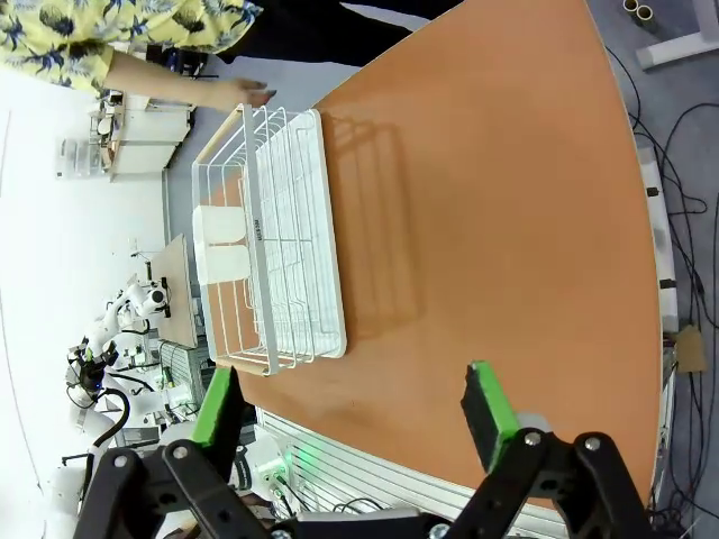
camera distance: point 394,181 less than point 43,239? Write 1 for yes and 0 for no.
1

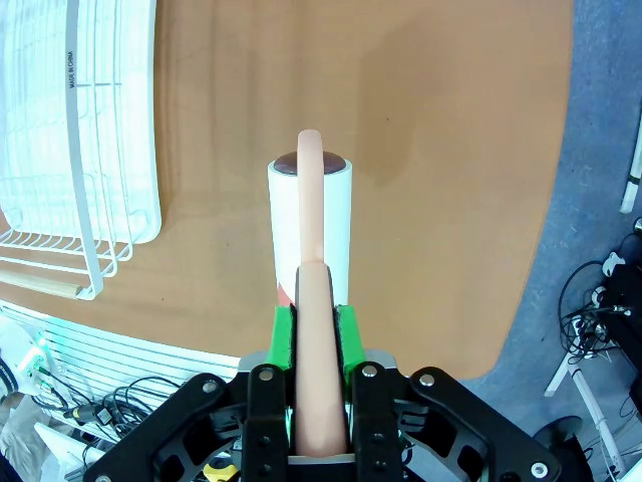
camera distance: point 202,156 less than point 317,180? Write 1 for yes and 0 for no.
0

